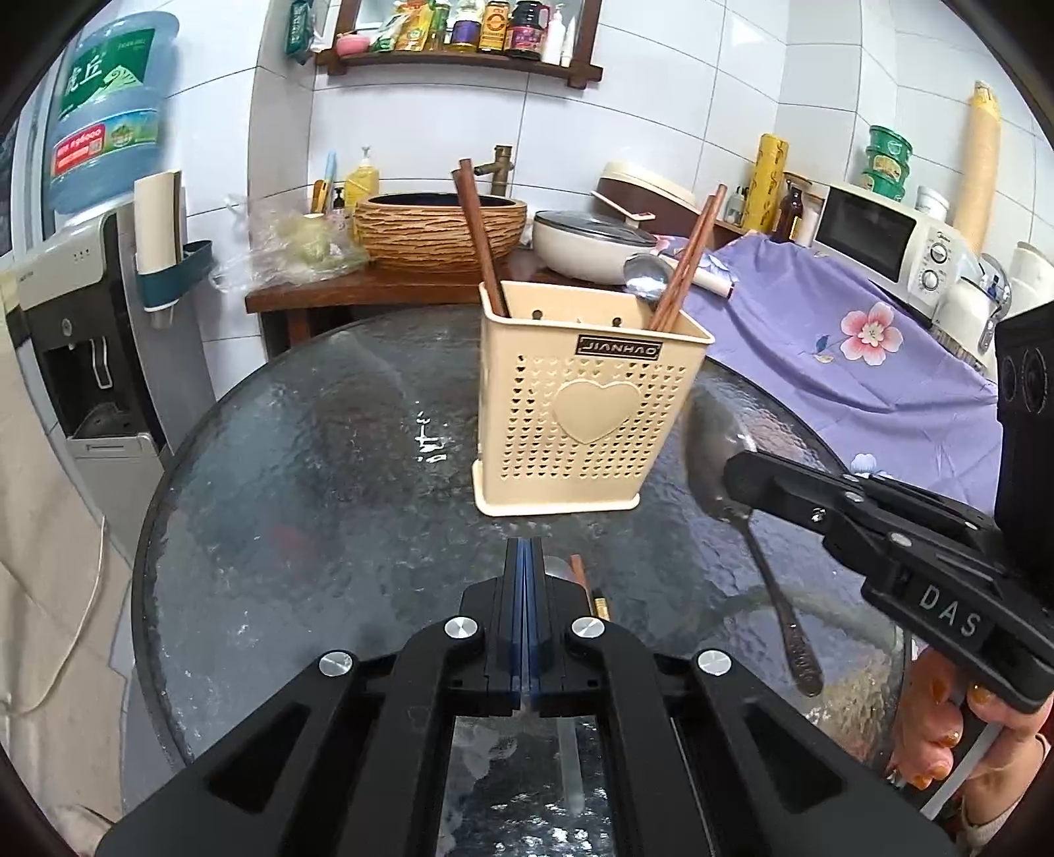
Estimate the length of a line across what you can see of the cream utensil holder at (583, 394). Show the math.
Real size ≈ 16.8 cm
Opposite edges: (588, 511), (598, 290)
Size in the image = √((598 - 588)² + (511 - 290)²) = 221 px
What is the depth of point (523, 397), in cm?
23.4
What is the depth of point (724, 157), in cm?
99.0
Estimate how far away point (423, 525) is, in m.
0.284
